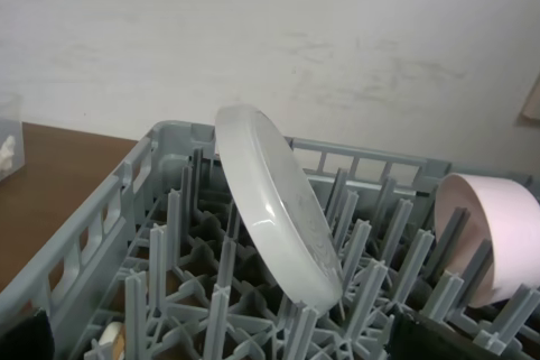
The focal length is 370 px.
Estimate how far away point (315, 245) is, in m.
0.262
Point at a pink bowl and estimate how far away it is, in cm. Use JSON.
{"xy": [500, 234], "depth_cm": 27.6}
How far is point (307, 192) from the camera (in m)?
0.334
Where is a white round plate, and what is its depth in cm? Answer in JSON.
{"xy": [277, 206], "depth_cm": 22.4}
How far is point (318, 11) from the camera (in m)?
0.522
